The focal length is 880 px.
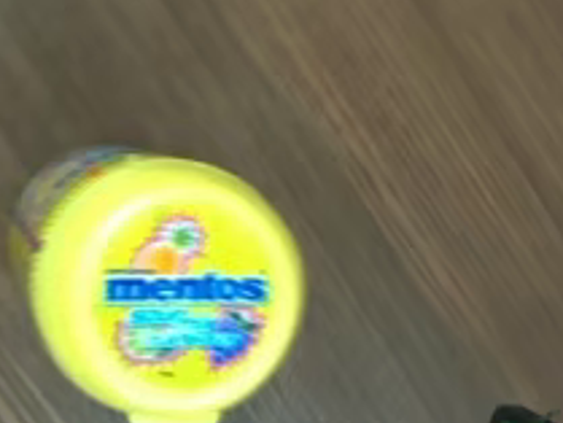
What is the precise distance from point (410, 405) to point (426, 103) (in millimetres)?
100

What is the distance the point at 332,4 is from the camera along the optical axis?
291 millimetres

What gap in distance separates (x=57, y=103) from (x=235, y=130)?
0.190 feet

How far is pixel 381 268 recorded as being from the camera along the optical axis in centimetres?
30.7

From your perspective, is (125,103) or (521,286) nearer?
(125,103)

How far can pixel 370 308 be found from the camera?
1.008 feet

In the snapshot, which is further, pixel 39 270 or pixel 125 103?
pixel 125 103

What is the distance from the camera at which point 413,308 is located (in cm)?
31.3

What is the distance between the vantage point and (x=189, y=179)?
18.2cm

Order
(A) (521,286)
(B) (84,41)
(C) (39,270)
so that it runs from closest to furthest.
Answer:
(C) (39,270)
(B) (84,41)
(A) (521,286)

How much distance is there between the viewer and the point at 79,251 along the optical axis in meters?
0.175

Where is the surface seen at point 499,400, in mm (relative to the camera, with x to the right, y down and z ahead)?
(70, 63, 330)

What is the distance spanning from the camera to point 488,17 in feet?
1.029

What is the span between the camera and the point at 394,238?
0.308m

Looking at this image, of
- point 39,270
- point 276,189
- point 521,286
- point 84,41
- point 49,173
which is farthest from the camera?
point 521,286

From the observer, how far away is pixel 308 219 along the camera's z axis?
0.295m

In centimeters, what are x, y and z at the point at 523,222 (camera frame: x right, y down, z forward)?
(7.9, 0.2, 32.7)

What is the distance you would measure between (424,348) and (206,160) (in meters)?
0.099

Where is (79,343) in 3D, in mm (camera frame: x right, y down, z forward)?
(-41, 27, 176)

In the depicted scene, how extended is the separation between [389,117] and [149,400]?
0.152 m

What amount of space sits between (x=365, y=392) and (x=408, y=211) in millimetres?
61

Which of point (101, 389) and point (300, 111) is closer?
point (101, 389)

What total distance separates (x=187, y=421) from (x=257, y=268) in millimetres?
36
